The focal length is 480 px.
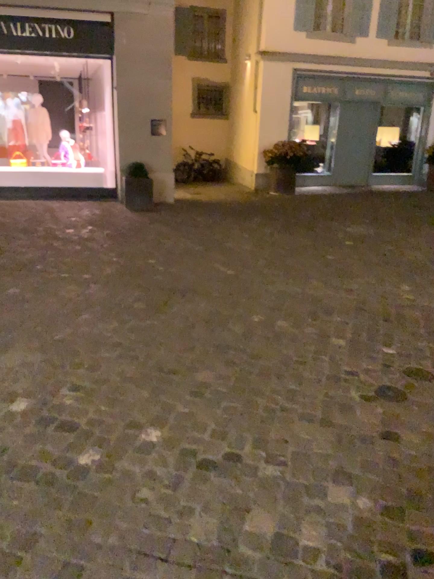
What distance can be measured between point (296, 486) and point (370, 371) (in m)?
1.16

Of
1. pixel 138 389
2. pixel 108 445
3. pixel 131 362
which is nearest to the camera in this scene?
pixel 108 445

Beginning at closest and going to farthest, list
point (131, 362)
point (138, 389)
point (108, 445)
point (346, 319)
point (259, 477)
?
point (259, 477), point (108, 445), point (138, 389), point (131, 362), point (346, 319)

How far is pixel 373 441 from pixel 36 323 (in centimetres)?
241

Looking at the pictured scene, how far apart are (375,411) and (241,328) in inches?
49.2

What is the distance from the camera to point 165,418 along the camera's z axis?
241 cm

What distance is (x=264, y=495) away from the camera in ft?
6.37

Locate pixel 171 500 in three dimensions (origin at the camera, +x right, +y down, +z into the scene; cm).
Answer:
(-18, 86, 192)

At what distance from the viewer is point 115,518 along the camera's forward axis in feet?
5.99

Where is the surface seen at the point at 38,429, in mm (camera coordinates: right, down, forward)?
(-842, 695, 2295)

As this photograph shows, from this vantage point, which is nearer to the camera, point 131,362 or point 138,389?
point 138,389

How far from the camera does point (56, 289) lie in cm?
422

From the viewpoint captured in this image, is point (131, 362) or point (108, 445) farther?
point (131, 362)

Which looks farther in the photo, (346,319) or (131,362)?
(346,319)

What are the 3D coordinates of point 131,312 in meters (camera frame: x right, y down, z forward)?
(-0.66, 0.22, 3.76)

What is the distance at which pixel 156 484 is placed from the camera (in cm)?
200

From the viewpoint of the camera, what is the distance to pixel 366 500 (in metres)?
1.92

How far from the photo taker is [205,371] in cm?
289

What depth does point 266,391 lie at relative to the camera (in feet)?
8.80

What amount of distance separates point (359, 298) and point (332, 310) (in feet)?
1.32

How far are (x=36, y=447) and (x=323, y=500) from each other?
1.27 metres

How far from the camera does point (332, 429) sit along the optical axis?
2348mm

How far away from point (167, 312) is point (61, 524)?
6.92 feet
